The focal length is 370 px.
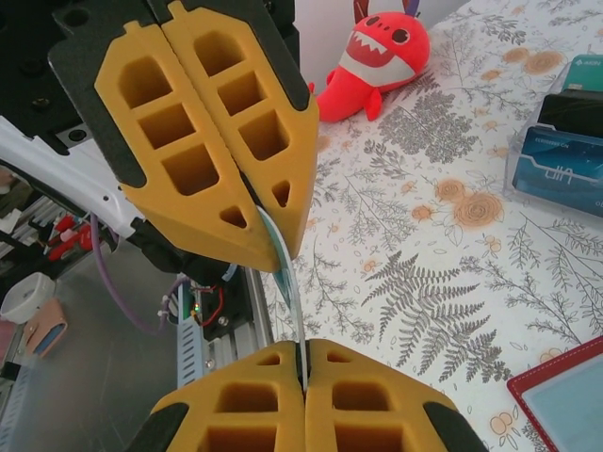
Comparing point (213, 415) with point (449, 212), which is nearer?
point (213, 415)

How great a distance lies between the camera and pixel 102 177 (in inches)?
15.20

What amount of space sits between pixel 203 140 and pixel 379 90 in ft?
1.653

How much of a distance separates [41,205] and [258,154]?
52.84 inches

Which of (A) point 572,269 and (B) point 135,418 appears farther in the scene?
(B) point 135,418

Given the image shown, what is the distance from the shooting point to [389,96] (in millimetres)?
563

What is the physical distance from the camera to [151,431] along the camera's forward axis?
2.20 inches

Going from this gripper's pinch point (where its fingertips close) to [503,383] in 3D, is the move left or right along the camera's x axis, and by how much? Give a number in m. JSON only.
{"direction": "right", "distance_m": 0.150}

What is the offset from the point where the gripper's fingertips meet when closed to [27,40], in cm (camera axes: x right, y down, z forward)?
(-7.2, -8.2, 0.3)

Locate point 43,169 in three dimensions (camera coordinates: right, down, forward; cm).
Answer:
(-25.1, -5.4, 35.7)

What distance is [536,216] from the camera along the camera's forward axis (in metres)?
0.336

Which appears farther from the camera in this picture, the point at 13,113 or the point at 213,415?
the point at 13,113

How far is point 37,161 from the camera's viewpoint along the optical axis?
35.3 cm

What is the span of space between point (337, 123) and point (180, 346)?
40.2cm

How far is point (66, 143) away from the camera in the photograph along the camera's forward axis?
0.452ft

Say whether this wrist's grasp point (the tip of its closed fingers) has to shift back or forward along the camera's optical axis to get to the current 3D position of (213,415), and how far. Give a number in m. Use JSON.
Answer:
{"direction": "back", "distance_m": 0.034}

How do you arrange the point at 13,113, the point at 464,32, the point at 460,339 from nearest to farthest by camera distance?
1. the point at 13,113
2. the point at 460,339
3. the point at 464,32

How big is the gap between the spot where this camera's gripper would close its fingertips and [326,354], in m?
0.013

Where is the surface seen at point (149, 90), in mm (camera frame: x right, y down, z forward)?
(-39, -34, 93)

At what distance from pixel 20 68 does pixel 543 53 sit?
1.752ft

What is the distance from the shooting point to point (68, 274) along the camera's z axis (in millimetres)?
798

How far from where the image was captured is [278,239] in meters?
0.088

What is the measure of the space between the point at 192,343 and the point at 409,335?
11.06 inches

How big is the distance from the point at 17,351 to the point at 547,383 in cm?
83.5

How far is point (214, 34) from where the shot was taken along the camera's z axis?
91 millimetres

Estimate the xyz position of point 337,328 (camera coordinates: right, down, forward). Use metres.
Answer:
(0.036, 0.105, 0.378)

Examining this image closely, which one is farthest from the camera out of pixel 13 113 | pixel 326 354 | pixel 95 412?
pixel 95 412
